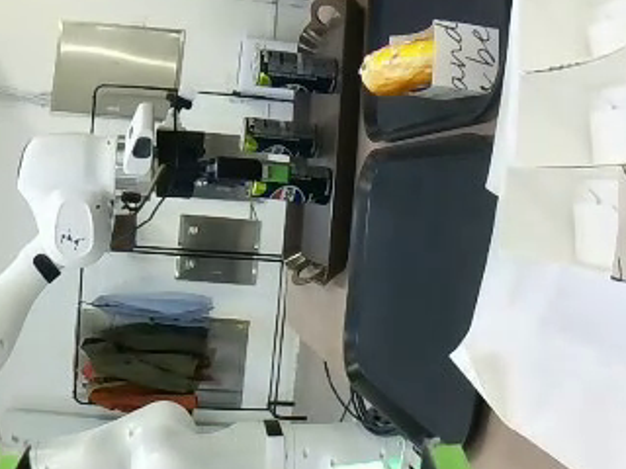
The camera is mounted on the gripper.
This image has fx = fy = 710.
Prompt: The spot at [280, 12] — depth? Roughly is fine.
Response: 3.6 m.

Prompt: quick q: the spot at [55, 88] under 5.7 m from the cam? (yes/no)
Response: Yes.

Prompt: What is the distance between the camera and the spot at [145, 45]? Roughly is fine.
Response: 3.5 m.

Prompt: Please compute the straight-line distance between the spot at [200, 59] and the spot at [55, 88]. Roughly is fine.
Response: 0.8 m.

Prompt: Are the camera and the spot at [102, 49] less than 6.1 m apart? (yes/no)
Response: Yes.

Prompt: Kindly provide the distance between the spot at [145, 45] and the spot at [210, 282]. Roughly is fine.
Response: 1.3 m.

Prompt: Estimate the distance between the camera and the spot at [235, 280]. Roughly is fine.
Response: 3.5 m.

